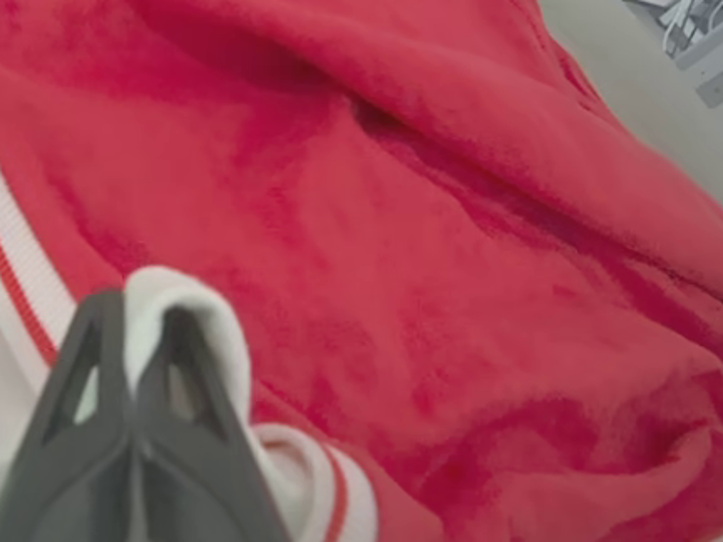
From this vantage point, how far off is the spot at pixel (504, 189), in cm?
around 25.1 cm
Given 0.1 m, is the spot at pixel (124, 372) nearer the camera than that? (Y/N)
Y
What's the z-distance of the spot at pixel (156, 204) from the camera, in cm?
around 15.6 cm
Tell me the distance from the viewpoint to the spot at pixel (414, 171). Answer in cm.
around 22.8 cm
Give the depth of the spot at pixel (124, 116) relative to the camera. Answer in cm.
around 16.2 cm
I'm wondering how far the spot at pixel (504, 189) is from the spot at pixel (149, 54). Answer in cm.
around 11.7 cm
